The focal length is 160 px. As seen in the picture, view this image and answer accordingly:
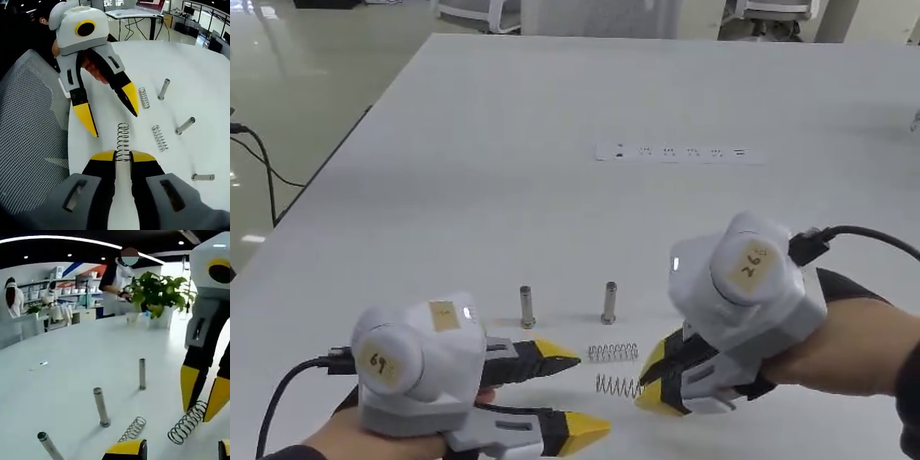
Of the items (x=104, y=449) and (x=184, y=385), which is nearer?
(x=184, y=385)

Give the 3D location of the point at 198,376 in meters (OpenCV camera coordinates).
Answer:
(0.081, 0.030, 0.135)

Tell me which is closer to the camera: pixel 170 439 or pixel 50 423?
pixel 170 439

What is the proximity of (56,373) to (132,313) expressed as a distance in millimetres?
601

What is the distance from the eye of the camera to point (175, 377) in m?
0.323

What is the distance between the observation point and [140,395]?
0.270 metres

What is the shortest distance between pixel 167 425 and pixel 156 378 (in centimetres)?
14.7

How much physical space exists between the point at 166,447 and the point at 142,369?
14.5 centimetres

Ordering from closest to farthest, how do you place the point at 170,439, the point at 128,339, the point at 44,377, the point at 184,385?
the point at 184,385, the point at 170,439, the point at 44,377, the point at 128,339

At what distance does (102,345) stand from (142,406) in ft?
1.249

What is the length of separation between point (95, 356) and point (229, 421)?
1.327ft

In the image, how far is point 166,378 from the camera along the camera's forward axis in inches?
12.57

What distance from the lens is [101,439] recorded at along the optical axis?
7.16 inches

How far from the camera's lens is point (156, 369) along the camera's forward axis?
0.368m

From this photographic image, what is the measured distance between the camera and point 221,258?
9.2 centimetres

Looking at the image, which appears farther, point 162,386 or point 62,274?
point 62,274

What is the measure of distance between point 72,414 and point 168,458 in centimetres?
16.6

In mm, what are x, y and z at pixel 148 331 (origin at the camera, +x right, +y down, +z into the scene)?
(166, -67, 789)

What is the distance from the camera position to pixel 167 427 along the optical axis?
0.185 meters

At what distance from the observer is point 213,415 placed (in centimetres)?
11.0

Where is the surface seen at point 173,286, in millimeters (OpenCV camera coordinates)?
(265, -301, 702)

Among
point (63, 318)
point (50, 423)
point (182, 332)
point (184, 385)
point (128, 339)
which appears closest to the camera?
point (184, 385)

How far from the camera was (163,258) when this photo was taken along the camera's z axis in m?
4.464
